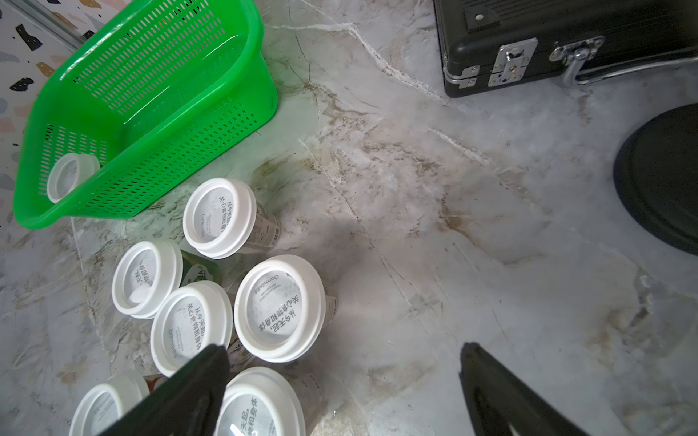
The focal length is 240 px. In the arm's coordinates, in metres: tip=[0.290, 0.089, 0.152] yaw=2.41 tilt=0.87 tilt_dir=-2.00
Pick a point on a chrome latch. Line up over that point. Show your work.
Chrome latch: at (514, 55)
Going straight down, the gripper lands at: (396, 332)
Error right in the picture ≈ 0.119 m
Error up in the picture ≈ 0.206 m
Picture right, in the arm's axes = (cos(yaw), sin(yaw)) = (cos(2.41), sin(2.41)) = (-0.744, 0.668)
Picture up, in the arm's axes = (-sin(yaw), cos(yaw)) = (-0.668, -0.744)
Move = error right · picture right + error up · picture up = 0.119 · (-0.744, 0.668) + 0.206 · (-0.668, -0.744) = (-0.226, -0.074) m
Target = tip + move = (0.290, 0.089) + (-0.226, -0.074) = (0.064, 0.015) m
Distance to move = √((-0.226)² + (-0.074)²) = 0.238 m
Lined up to begin with (within 0.02 m)? 0.238 ≥ 0.02, so no
